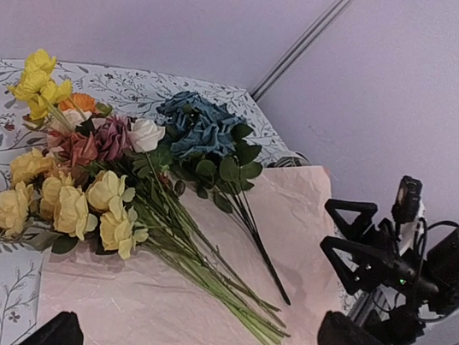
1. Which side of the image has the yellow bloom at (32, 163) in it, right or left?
Left.
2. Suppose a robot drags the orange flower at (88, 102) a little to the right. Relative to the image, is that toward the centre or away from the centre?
Toward the centre.
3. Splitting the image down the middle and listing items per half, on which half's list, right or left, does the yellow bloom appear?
Left.
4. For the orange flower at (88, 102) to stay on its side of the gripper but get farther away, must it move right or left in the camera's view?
Left.
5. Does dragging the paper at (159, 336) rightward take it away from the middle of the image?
No.
